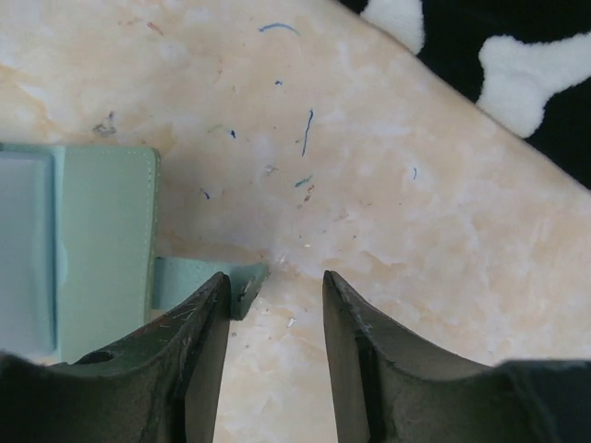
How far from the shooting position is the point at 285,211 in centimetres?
21.5

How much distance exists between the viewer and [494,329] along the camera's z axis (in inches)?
9.83

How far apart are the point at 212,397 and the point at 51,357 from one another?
108mm

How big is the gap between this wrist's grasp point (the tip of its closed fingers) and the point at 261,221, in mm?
68

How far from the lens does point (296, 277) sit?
0.22m

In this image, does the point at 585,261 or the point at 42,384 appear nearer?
the point at 42,384

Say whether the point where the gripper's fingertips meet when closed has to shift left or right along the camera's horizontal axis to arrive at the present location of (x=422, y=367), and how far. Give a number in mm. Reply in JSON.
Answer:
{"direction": "right", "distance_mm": 28}

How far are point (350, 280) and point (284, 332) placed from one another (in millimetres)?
47

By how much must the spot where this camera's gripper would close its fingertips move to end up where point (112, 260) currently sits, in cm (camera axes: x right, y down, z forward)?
(-7.1, -0.5, 1.9)

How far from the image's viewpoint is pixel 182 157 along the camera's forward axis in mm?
201

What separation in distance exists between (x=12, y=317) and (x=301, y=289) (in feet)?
0.45

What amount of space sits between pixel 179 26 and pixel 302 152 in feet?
0.28

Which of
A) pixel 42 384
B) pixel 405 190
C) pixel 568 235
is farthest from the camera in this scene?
pixel 568 235

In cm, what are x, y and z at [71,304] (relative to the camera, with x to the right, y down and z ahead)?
(-9.6, 3.5, 16.8)

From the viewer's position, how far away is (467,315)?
9.63 inches

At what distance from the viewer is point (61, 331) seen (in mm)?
168

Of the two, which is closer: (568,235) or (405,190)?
(405,190)

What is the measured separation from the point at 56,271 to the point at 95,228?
26mm

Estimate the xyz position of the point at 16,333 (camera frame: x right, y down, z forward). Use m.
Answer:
(-0.121, 0.048, 0.168)

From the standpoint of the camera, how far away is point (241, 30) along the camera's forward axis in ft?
0.66

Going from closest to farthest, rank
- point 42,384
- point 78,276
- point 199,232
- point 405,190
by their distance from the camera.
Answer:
point 42,384, point 78,276, point 199,232, point 405,190

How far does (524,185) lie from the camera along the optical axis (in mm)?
243

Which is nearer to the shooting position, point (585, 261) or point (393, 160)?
point (393, 160)

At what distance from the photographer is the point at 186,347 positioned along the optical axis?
8.2cm

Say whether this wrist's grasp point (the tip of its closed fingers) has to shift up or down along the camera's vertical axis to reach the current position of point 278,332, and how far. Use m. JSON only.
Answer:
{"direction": "down", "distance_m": 0.040}

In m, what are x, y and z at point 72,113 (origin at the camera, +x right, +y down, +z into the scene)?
(-0.107, -0.052, 0.188)

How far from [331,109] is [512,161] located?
116 mm
